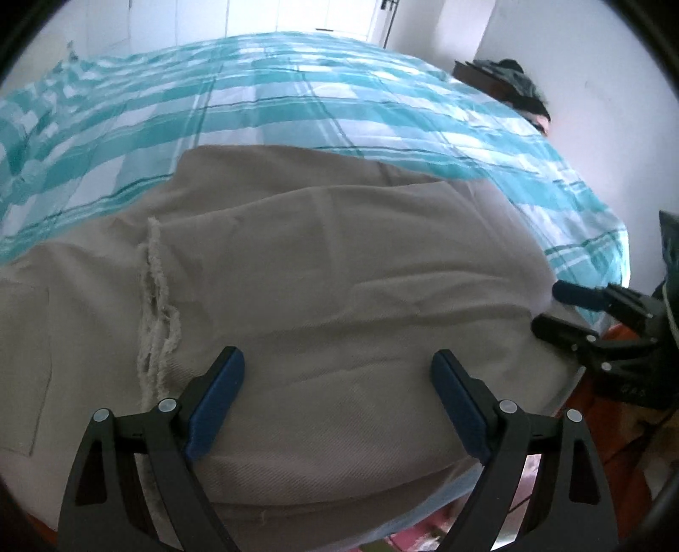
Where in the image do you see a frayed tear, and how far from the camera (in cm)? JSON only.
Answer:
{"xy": [157, 306], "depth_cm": 11.5}

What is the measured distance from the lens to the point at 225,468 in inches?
2.98

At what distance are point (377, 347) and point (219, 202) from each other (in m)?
0.140

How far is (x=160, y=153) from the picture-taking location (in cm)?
21.7

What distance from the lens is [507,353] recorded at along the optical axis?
122 millimetres

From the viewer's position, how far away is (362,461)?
0.085m

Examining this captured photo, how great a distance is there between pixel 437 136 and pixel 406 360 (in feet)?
1.156

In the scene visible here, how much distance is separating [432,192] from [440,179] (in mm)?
34

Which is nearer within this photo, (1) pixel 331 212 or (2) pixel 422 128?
(1) pixel 331 212

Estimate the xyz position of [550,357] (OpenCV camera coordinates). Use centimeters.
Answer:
(14.2, 5.1, 12.5)

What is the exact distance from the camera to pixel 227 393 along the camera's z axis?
0.087 meters

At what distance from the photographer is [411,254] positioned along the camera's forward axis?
0.473 ft

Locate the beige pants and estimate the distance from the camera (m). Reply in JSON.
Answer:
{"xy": [297, 263], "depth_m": 0.133}

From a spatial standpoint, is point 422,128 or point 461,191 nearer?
point 461,191

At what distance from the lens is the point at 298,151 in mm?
187

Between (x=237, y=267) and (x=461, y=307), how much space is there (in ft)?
0.398

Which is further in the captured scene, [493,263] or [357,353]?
[493,263]

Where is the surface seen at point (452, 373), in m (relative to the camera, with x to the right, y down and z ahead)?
(0.045, 0.036, 0.091)

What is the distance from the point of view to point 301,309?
4.76 inches

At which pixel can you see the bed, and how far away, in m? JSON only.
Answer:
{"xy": [297, 94], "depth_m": 0.333}
